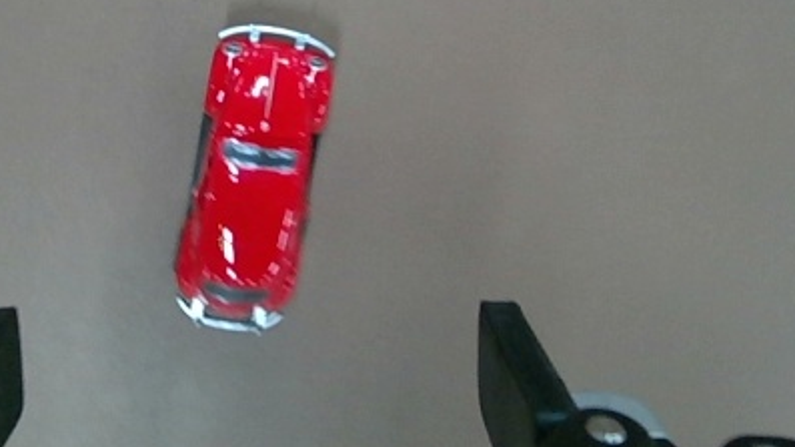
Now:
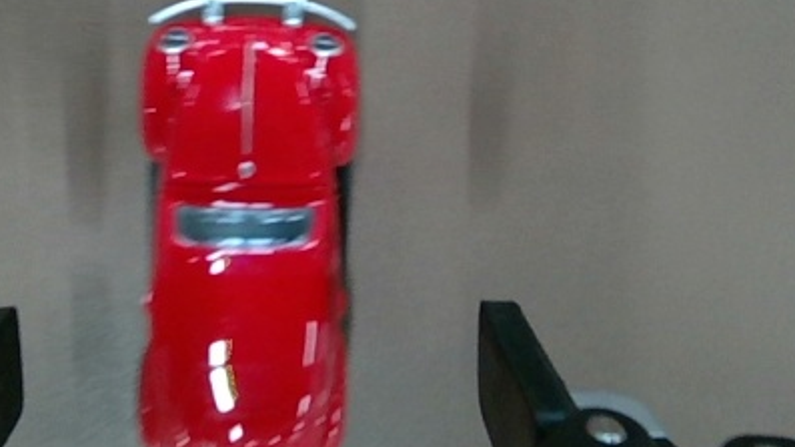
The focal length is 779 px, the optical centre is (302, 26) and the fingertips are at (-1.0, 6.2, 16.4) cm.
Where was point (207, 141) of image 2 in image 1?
[245, 108]
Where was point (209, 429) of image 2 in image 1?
[217, 274]
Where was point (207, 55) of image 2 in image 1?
[249, 60]
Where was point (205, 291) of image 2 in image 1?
[232, 190]
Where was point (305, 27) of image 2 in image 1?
[306, 51]
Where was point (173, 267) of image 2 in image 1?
[216, 175]
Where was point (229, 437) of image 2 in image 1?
[228, 281]
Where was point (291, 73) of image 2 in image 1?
[296, 76]
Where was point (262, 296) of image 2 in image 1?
[260, 199]
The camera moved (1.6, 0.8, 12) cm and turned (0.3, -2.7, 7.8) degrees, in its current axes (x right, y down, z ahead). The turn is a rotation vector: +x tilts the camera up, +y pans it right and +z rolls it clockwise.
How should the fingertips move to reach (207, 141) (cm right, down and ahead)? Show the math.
Same point in image 1: (245, 108)
Lens distortion: small
With the camera's turn undone = (245, 108) rotated by (-0.3, 2.7, -7.8) degrees = (294, 116)
Disparity in x = 294 - 207 = 87 px
Pixels from centre = 294 - 302 = -8 px
Depth = (focal length * move right - pixels from centre * move ahead) / disparity = (779 * 1.6 - (-8) * 12) / 87 = (1246.4 - (-96)) / 87 = 1342.4 / 87 = 15.4 cm
Right of the camera = (x - centre x) * depth / focal length = (207 - 302) * 15.4 / 779 = -1.9 cm
Down from the camera = (y - centre y) * depth / focal length = (141 - 26) * 15.4 / 779 = 2.3 cm
From the fingertips = (right, down, depth) - fingertips = (-1.9, 2.3, 15.4) - (-1.0, 6.2, 16.4) = (-0.9, -3.9, -1.0) cm
Would the fingertips close on that exact spot? no
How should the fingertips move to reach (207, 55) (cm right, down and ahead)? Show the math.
Same point in image 1: (249, 60)
Lens distortion: small
With the camera's turn undone = (249, 60) rotated by (-0.3, 2.7, -7.8) degrees = (291, 68)
Disparity in x = 291 - 207 = 84 px
Pixels from centre = 291 - 302 = -11 px
Depth = (focal length * move right - pixels from centre * move ahead) / disparity = (779 * 1.6 - (-11) * 12) / 84 = (1246.4 - (-132)) / 84 = 1378.4 / 84 = 16.4 cm
Right of the camera = (x - centre x) * depth / focal length = (207 - 302) * 16.4 / 779 = -2.0 cm
Down from the camera = (y - centre y) * depth / focal length = (55 - 26) * 16.4 / 779 = 0.6 cm
From the fingertips = (right, down, depth) - fingertips = (-2.0, 0.6, 16.4) - (-1.0, 6.2, 16.4) = (-1.0, -5.6, 0.0) cm
Would the fingertips close on that exact spot? no
